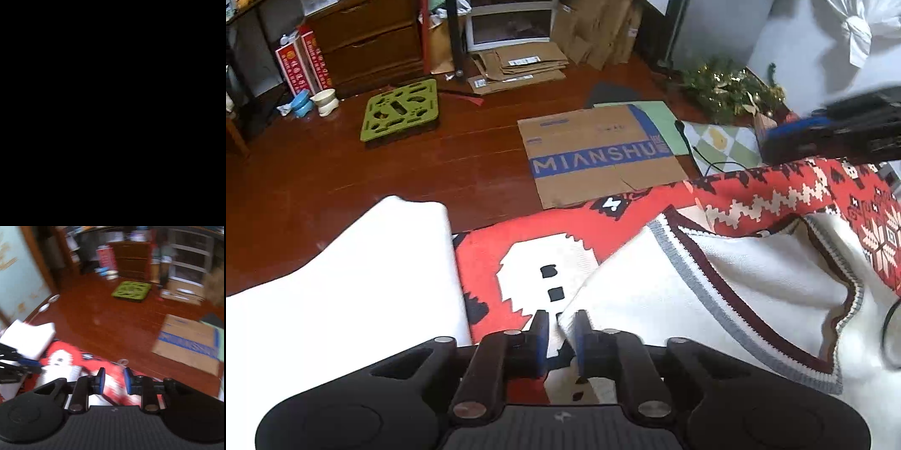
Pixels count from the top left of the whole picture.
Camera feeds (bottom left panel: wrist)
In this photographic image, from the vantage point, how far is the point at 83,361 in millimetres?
277

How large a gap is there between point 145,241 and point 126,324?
0.875m

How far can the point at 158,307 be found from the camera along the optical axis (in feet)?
3.407

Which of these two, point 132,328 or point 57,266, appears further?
point 57,266

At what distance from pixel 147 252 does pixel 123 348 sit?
0.977 metres

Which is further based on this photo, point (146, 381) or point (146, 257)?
point (146, 257)

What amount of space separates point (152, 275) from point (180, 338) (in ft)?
2.531

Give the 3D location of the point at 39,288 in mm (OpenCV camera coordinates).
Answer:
(-940, -641, 1378)

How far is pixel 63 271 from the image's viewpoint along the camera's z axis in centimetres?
223.4

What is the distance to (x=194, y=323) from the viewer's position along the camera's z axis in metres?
0.846

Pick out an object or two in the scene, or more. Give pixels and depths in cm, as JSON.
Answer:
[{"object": "flat folded white cloth", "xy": [29, 338], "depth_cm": 32.0}]

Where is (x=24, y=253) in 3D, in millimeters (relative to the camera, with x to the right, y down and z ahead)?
(-1036, -996, 984)

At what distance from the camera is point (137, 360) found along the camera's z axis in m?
0.794

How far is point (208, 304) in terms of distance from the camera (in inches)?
37.32

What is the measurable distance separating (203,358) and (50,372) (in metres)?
0.830

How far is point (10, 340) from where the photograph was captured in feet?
1.074

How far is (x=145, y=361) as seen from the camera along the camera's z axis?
77.4 centimetres

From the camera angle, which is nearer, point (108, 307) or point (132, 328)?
point (132, 328)
